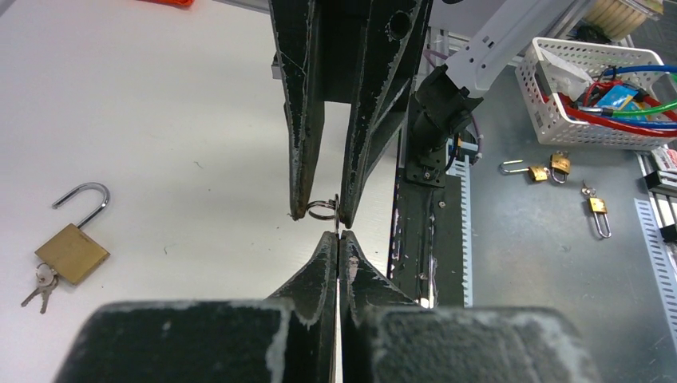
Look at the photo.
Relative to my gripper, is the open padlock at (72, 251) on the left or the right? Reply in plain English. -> Left for the open padlock at (72, 251).
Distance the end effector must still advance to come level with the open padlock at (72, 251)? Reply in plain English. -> The open padlock at (72, 251): 136 mm.
